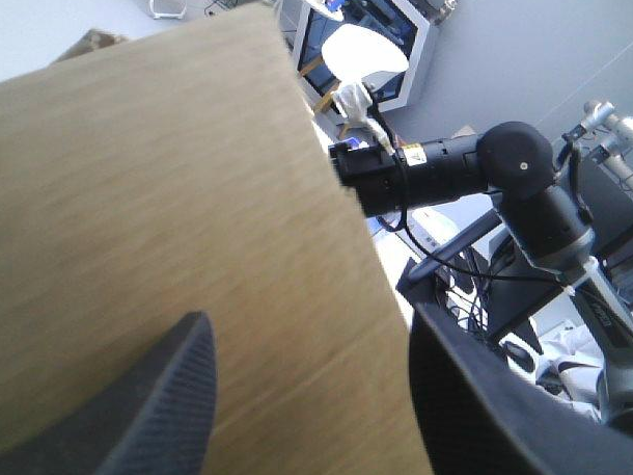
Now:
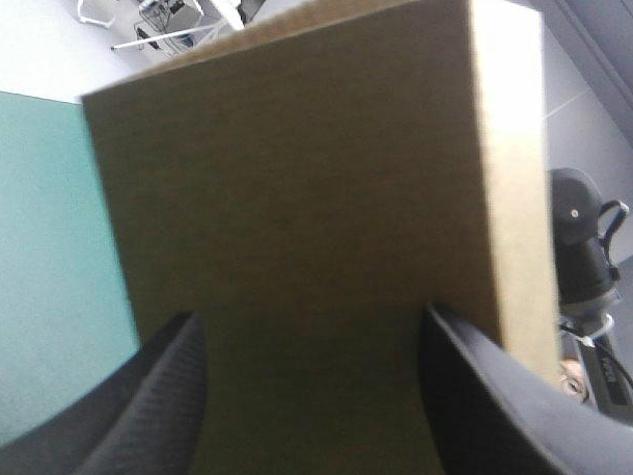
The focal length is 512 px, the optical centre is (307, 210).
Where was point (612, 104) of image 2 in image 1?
out of view
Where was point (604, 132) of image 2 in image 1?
out of view
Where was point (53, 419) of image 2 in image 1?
on the gripper
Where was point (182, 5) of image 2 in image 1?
out of view
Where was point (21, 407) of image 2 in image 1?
hidden
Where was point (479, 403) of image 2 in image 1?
on the gripper
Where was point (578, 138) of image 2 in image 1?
out of view
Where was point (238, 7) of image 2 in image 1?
out of view
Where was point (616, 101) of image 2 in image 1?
out of view
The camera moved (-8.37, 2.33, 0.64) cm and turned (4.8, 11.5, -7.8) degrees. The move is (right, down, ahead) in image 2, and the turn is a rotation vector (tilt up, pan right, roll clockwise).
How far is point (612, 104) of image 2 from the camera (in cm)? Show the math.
Match in image 1: out of view, so can't triangulate
Depth by eye ≈ 381.1 cm
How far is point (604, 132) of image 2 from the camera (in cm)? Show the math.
Match in image 1: out of view, so can't triangulate
Depth by eye ≈ 386.4 cm
